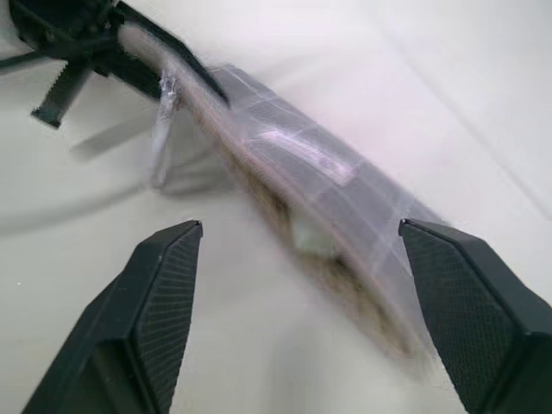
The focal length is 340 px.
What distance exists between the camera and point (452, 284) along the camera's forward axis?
0.073 m

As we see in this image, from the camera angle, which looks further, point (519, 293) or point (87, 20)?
point (87, 20)

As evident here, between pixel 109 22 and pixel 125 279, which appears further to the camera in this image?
pixel 109 22

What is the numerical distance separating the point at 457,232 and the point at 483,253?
0.011 m

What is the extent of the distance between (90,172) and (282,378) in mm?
149

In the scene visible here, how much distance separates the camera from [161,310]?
0.218ft

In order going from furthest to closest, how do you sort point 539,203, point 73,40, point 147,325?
point 539,203 > point 73,40 > point 147,325

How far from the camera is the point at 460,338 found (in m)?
0.070

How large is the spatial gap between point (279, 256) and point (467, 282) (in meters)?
0.127

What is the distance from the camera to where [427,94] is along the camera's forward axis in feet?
1.038

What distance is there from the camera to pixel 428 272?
0.085 meters

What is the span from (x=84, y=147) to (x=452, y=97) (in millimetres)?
318

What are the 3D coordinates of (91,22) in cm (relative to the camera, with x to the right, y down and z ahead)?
(-8.4, -8.6, 15.6)

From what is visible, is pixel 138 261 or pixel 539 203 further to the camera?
pixel 539 203

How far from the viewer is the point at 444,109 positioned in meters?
0.310

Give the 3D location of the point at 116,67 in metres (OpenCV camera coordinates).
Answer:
(-0.080, -0.072, 0.173)

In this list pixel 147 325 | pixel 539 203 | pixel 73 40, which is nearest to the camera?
pixel 147 325

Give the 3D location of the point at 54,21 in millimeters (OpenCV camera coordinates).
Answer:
(-95, -82, 147)

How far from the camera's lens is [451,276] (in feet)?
0.241

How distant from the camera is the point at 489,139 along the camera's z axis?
302 mm

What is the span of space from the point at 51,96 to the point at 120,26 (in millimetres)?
48

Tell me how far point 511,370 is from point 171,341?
6.4 cm

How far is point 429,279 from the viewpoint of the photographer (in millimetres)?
84
